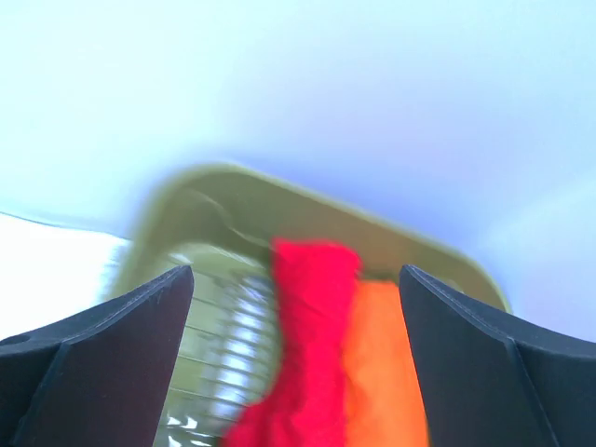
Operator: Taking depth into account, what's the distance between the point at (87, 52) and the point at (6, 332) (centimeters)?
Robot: approximately 28.5cm
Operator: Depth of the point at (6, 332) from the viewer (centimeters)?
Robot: approximately 35.6cm
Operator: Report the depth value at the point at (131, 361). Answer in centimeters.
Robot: approximately 9.7cm
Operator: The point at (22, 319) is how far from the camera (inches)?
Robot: approximately 14.4in
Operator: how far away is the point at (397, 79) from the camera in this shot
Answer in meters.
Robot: approximately 0.272m
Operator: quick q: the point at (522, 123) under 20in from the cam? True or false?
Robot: true
